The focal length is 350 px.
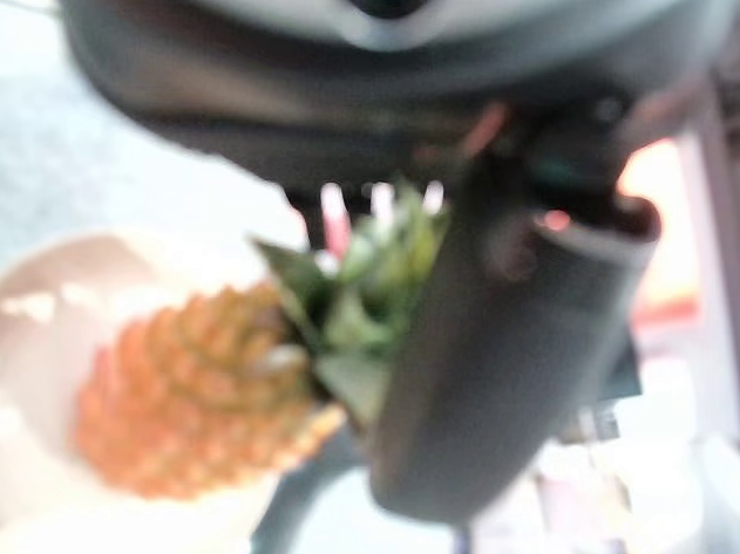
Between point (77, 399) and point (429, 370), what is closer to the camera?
point (429, 370)

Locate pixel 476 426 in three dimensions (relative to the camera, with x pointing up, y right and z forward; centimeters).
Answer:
(-2.6, 1.8, 6.0)

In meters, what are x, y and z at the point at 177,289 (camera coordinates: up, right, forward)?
(-0.008, -0.107, 0.205)

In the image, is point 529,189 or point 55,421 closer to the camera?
point 529,189

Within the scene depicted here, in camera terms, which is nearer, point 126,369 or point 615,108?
point 615,108

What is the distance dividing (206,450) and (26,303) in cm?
8.9

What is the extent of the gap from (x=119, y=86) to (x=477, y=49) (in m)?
0.047

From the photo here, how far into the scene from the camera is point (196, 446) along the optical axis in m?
0.121

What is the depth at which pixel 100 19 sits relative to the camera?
1.72 inches

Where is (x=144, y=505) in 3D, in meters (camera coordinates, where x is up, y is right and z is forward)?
(-0.103, -0.101, 0.162)

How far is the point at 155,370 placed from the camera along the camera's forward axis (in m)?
0.125

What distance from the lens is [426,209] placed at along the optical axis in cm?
11.2

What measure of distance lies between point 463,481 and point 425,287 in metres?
0.038

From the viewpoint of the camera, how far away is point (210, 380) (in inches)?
4.68

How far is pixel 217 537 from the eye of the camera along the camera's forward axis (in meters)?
0.181

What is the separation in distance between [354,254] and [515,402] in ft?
0.228

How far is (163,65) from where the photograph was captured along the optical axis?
0.148 ft

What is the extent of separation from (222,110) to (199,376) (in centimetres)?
9.5

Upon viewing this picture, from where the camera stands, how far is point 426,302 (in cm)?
6.2

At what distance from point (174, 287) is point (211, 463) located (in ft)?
0.368

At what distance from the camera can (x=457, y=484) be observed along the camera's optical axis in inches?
2.59
